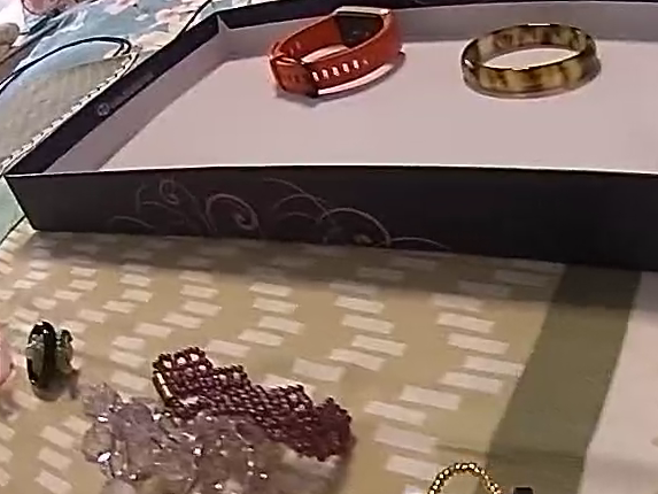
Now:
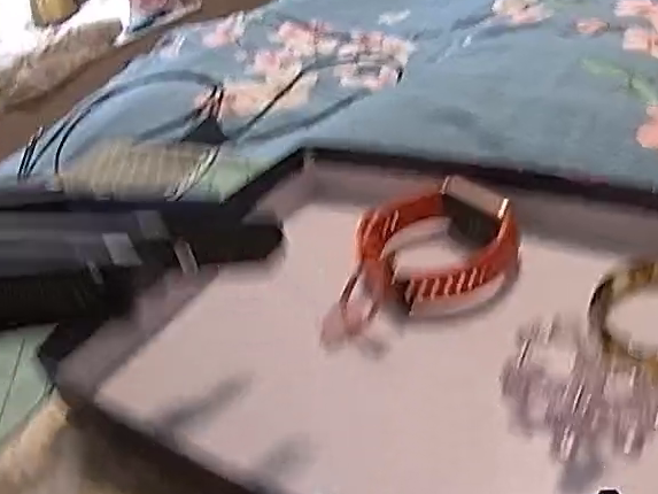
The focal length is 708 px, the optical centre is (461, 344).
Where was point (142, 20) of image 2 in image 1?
[37, 21]
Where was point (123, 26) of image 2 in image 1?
[19, 30]
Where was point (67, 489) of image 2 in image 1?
[39, 270]
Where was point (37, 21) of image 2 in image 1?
out of view
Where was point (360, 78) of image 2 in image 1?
hidden
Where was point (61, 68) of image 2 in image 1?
out of view
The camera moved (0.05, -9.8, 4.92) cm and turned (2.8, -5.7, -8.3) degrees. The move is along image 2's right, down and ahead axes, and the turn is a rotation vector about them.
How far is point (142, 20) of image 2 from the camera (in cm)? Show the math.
In image 1: (37, 21)
Lens distortion: too large to triangulate
Depth ≈ 216.8 cm
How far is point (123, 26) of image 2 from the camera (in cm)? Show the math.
In image 1: (19, 30)
Lens distortion: too large to triangulate
Depth ≈ 206.0 cm
